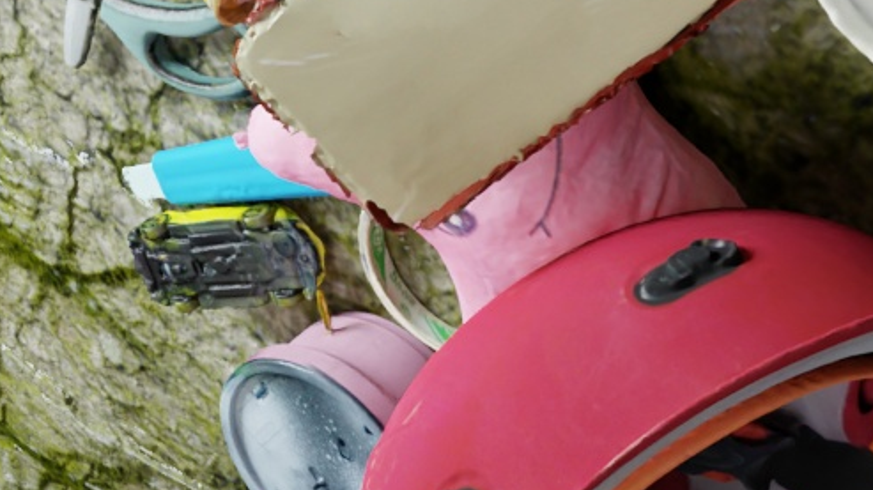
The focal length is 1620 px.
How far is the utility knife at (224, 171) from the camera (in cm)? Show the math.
Edge pixels: (122, 170), (327, 195)
True span across the line of sight: about 9.3 cm
Apparent span = sqrt((327 - 122)^2 + (195 - 170)^2) = 207 px
Depth = focal length * true span / apparent span = 1620 * 9.3 / 207 = 72.8 cm
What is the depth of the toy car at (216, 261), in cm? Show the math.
Edge pixels: (130, 250), (325, 262)
True span across the line of sight: about 9.1 cm
Apparent span = sqrt((325 - 130)^2 + (262 - 250)^2) = 195 px
Depth = focal length * true span / apparent span = 1620 * 9.1 / 195 = 75.6 cm
